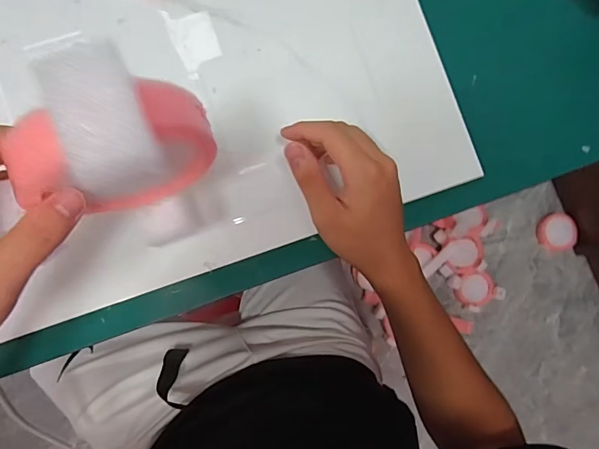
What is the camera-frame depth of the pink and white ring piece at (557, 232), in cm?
119.7
